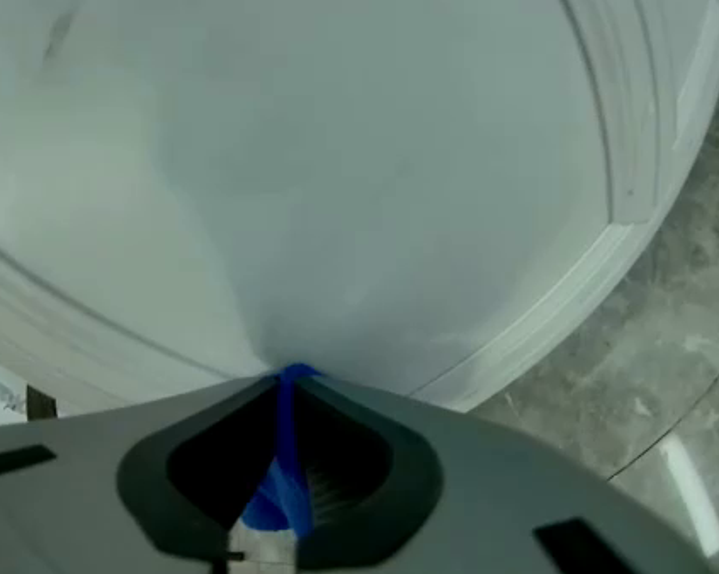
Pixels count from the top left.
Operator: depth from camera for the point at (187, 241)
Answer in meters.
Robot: 0.064 meters
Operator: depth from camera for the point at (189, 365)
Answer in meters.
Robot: 0.100 meters
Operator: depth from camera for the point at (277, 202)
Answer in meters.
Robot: 0.067 meters
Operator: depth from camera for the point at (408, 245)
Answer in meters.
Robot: 0.094 meters
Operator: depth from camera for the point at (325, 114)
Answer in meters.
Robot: 0.056 meters
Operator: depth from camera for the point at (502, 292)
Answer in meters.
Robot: 0.139 meters
